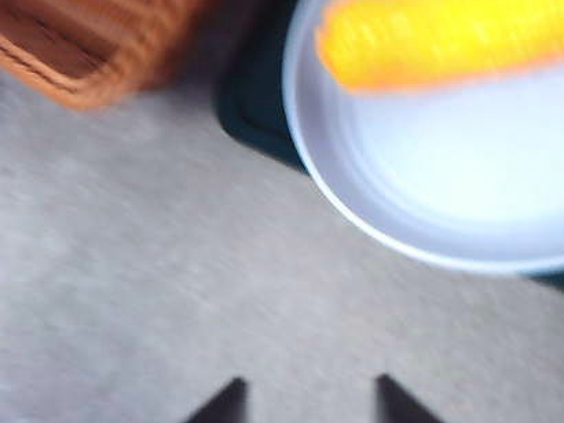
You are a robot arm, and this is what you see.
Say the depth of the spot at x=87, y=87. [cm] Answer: 30.1
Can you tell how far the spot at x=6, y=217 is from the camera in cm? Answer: 37.8
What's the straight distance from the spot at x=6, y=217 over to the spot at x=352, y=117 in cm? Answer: 21.8
